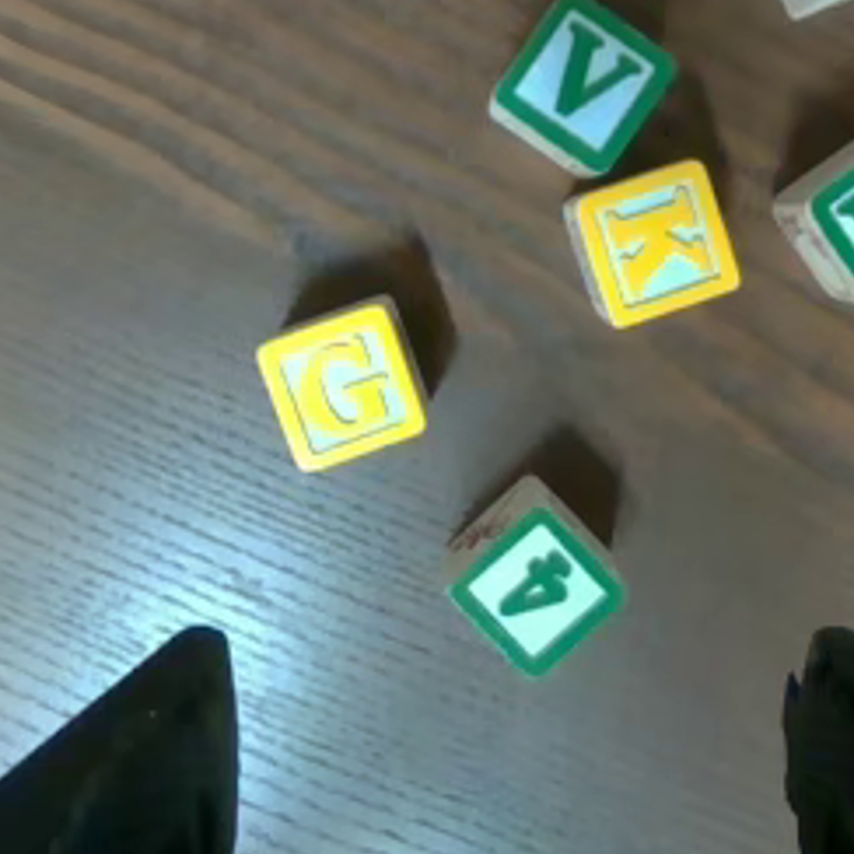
Can the hand, opened 2 cm, get around the green-framed cube seen at (586, 82)? Return JSON. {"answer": false}
I'm about to grab the yellow-topped cube seen at (337, 365). How wide is it? Use cm. Return JSON. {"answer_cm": 3.0}
